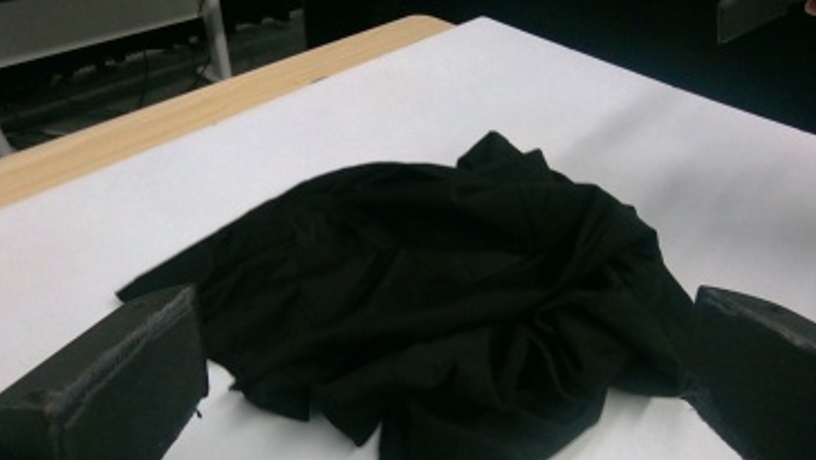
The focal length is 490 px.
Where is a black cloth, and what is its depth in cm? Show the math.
Position in the image: (436, 299)
Endpoints: (290, 416), (609, 196)
Size in the image = √((609 − 290)² + (416 − 196)²) = 388 px
True size ≈ 18.8 cm
Depth = focal length × true size ÷ size in the image = 490 × 18.8 ÷ 388 = 23.7 cm
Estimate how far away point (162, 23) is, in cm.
159.9
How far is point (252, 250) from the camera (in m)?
0.296
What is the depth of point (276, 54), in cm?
203.6
